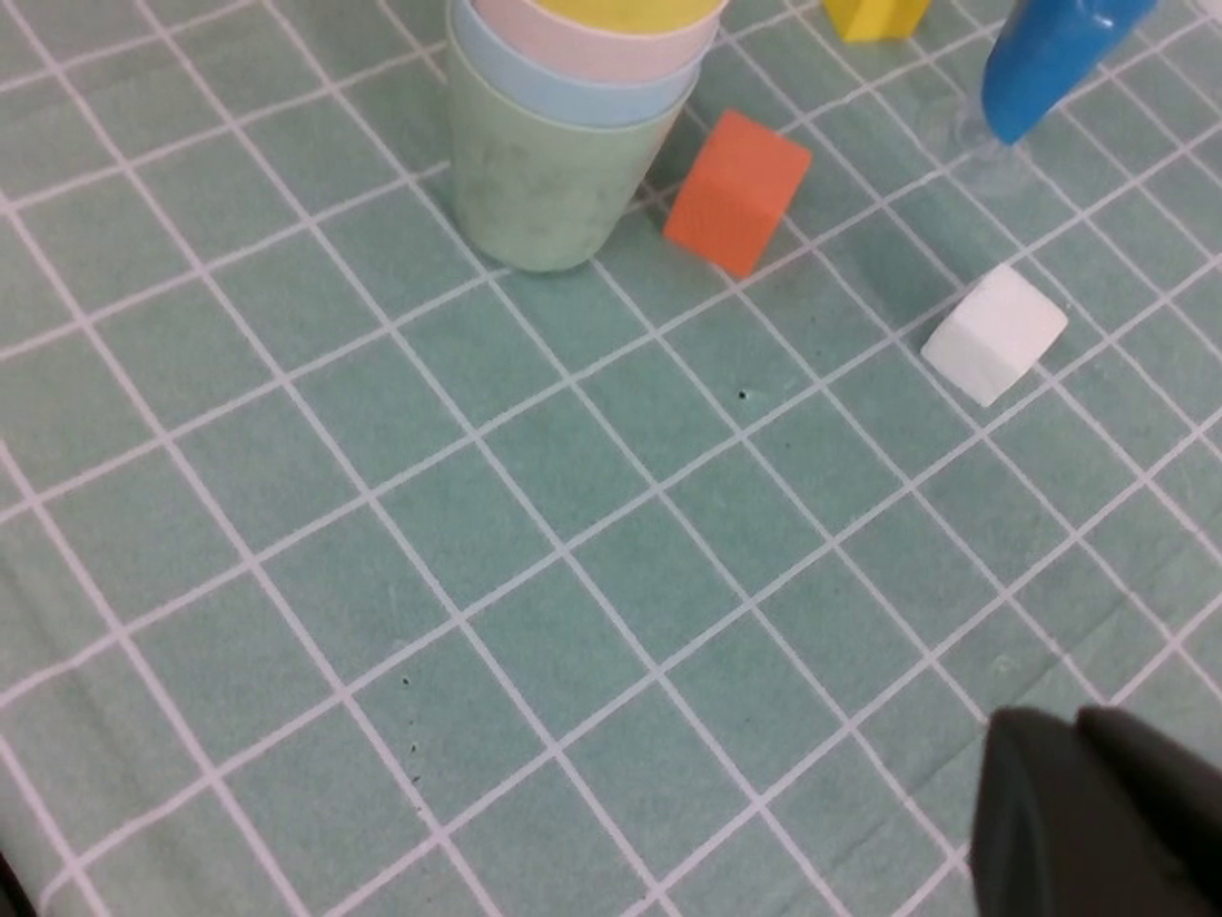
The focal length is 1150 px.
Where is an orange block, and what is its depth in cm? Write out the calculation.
Location: (739, 191)
Endpoints: (702, 257), (770, 131)
Apparent size = √((770 − 702)² + (257 − 131)²) = 143 px
True size ≈ 5.0 cm
Distance = focal length × true size / apparent size = 1150 × 5.0 / 143 = 40.2 cm
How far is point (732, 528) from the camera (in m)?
0.387
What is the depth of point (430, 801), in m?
0.329
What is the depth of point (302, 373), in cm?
37.4
